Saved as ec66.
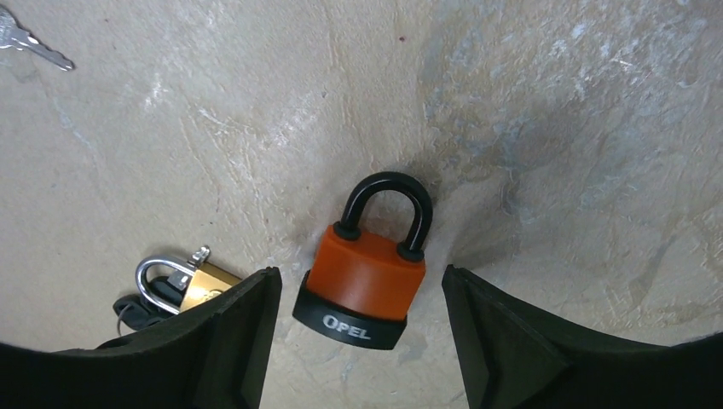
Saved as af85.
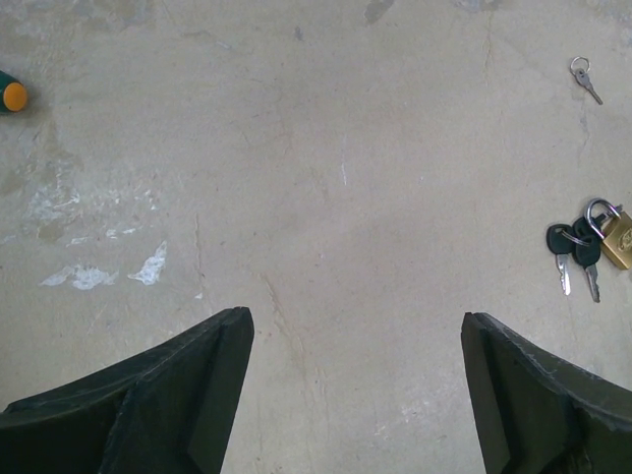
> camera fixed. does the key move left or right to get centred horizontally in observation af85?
Left.
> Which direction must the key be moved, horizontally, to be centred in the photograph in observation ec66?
Right.
